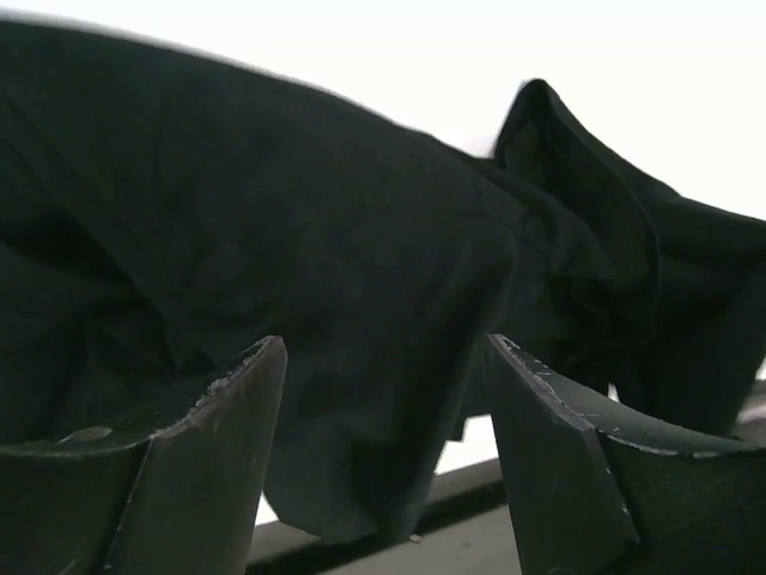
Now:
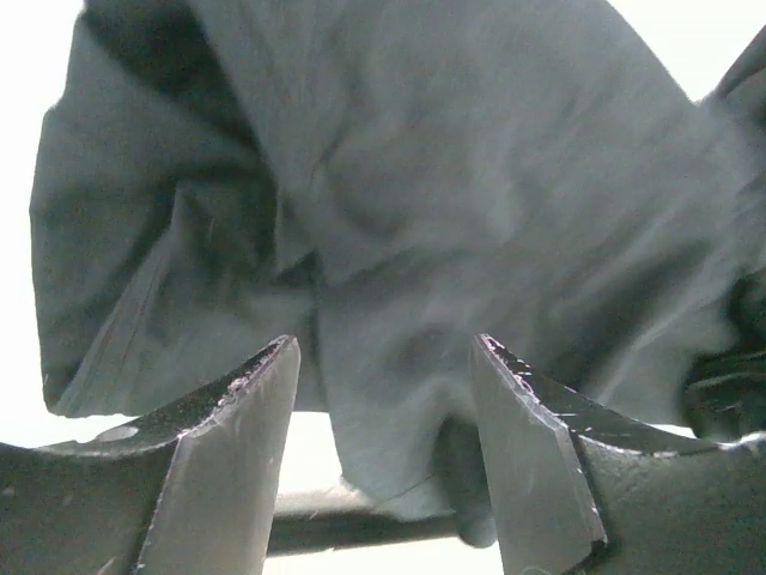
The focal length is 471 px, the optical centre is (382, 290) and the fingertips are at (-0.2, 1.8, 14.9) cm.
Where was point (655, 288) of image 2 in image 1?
[479, 303]
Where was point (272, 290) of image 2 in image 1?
[178, 381]
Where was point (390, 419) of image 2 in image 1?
[305, 459]
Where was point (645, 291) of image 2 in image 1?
[474, 306]
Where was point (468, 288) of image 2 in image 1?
[339, 341]
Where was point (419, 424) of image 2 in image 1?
[331, 458]
